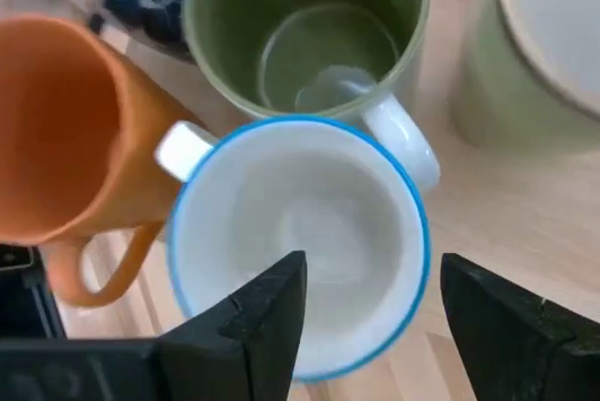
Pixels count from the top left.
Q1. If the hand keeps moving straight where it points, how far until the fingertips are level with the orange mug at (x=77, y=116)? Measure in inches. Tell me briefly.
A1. Something like 3.0 in.

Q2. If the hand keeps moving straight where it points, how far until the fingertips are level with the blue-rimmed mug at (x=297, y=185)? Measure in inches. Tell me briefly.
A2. Something like 1.0 in.

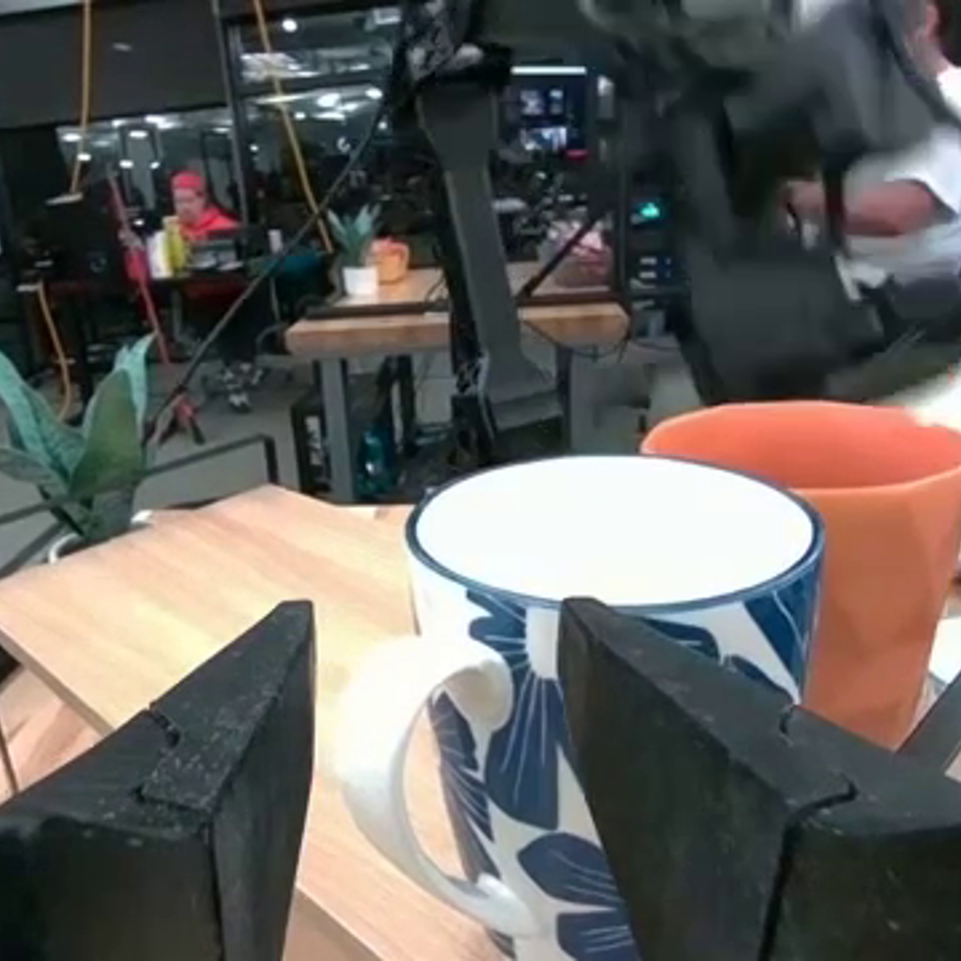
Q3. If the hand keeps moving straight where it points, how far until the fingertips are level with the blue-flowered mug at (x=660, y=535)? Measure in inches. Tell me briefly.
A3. Something like 2.5 in.

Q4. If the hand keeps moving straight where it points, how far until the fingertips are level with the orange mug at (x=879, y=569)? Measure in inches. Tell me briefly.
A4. Something like 4.0 in.

